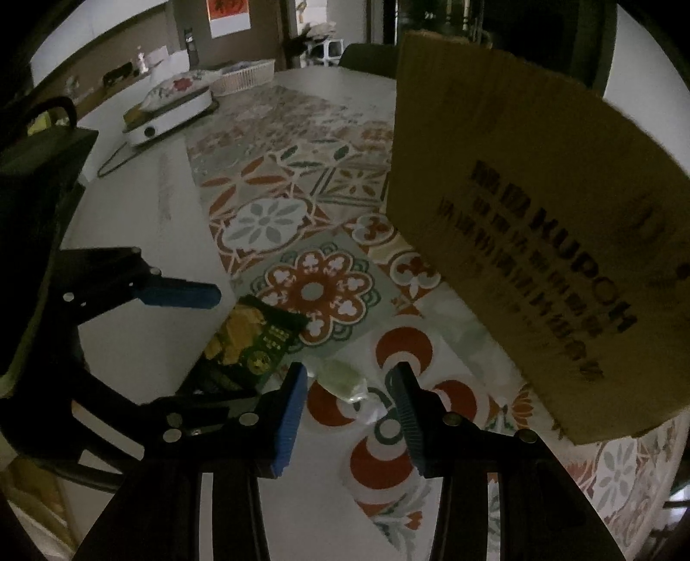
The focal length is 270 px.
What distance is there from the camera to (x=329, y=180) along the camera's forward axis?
9.89 inches

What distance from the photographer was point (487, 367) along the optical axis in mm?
146

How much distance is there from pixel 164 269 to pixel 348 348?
0.180 m

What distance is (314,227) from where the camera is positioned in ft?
0.700

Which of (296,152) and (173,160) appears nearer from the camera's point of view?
(296,152)

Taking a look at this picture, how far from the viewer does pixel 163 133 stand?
404mm

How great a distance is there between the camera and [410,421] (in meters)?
0.085

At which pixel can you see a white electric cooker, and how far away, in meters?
[168,112], 0.365 meters

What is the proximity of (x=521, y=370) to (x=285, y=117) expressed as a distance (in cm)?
48.2

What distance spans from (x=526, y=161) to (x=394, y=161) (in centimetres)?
9.8

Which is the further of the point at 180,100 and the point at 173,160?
the point at 180,100

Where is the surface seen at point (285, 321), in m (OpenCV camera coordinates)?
(-0.039, 0.015, 0.160)

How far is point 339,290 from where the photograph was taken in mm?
179

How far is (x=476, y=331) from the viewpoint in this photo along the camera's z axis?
0.159 meters

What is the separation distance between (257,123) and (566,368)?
0.510 meters

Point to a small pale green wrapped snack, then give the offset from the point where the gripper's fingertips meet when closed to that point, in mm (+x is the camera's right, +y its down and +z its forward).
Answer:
(343, 380), offset (-4, 8, 9)

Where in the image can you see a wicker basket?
[246,78]

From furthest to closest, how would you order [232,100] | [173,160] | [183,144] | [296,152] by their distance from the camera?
1. [232,100]
2. [183,144]
3. [173,160]
4. [296,152]

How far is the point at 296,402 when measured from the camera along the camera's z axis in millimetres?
97

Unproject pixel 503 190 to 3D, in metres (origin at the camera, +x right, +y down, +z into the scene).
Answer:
(0.069, -0.048, 0.098)
